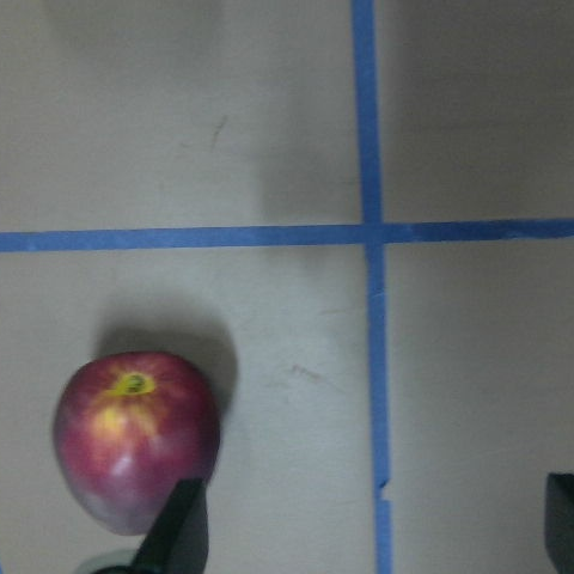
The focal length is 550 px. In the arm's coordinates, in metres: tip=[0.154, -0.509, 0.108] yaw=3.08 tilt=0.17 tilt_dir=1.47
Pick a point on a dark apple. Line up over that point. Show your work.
Dark apple: at (135, 441)
Where the gripper would land: (357, 337)
Offset right in the image ~ -0.097 m
Offset up in the image ~ -0.028 m
Image right, in the arm's axes = (cos(yaw), sin(yaw)) = (cos(3.08), sin(3.08)) = (-0.998, 0.062)
Image up, in the arm's axes = (-sin(yaw), cos(yaw)) = (-0.062, -0.998)
Move = offset right * image right + offset up * image up = -0.097 * (-0.998, 0.062) + (-0.028) * (-0.062, -0.998) = (0.099, 0.022) m
Target = tip + move = (0.154, -0.509) + (0.099, 0.022) = (0.253, -0.487) m
Length of the move = sqrt(0.099**2 + 0.022**2) = 0.101 m
Lined up already (within 0.02 m)? 0.101 >= 0.02, so no
